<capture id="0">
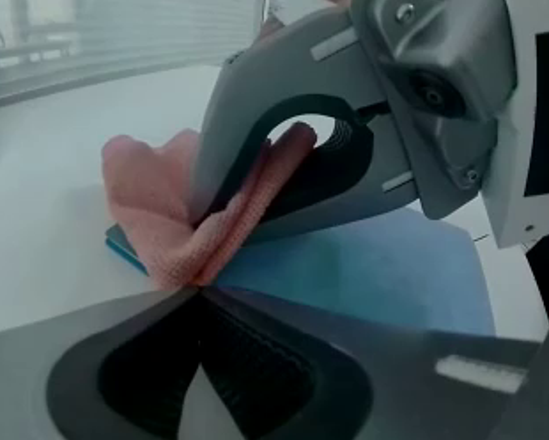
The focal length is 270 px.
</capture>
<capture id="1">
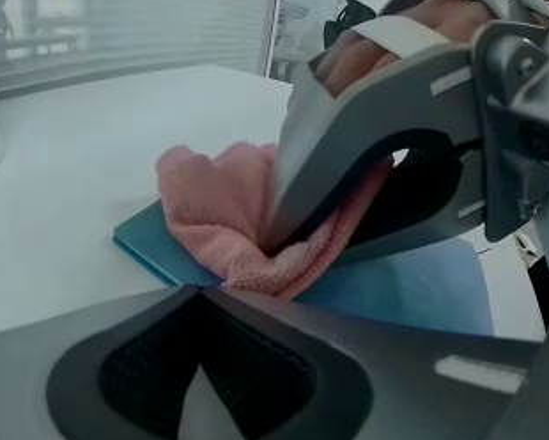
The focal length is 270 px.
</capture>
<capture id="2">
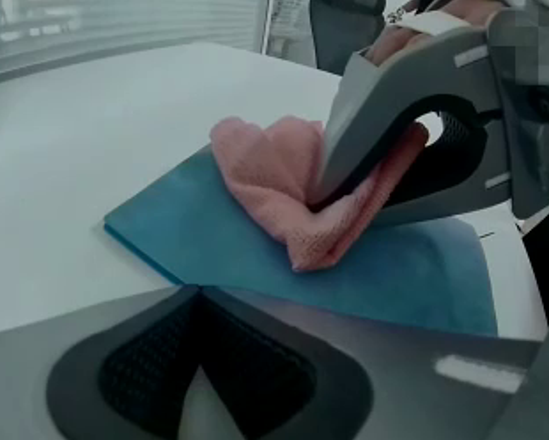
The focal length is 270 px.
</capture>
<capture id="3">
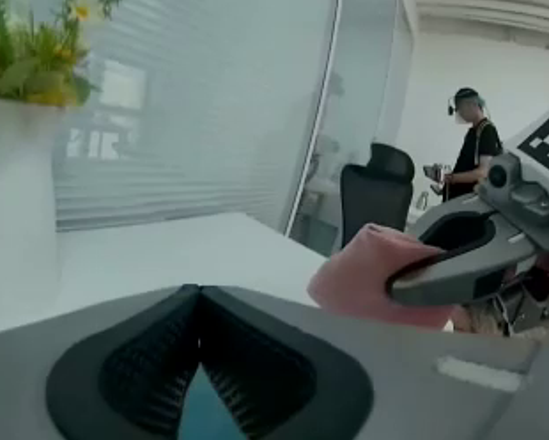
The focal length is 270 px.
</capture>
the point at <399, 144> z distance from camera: 2.88 m
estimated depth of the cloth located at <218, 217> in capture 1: 0.14 m
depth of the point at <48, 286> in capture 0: 0.10 m
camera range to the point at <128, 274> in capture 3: 0.38 m
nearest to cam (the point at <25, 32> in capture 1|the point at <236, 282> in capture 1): the point at <236, 282> in capture 1
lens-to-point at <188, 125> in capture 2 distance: 0.24 m
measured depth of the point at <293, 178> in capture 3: 1.07 m
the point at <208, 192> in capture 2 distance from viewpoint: 0.16 m
